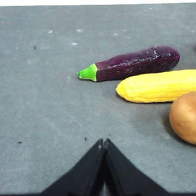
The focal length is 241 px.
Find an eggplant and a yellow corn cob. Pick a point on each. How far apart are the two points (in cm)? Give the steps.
Eggplant: pixel (134, 62), depth ≈ 37.4 cm
Yellow corn cob: pixel (166, 85), depth ≈ 31.8 cm
Difference across the image ≈ 5.3 cm
Depth difference = 37.4 − 31.8 = 5.6 cm
Distance = √(difference across the image² + depth difference²) = √(5.3² + 5.6²) = 7.7 cm
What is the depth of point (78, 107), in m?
0.32
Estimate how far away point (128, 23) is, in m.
0.59
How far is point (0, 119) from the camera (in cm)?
29.8
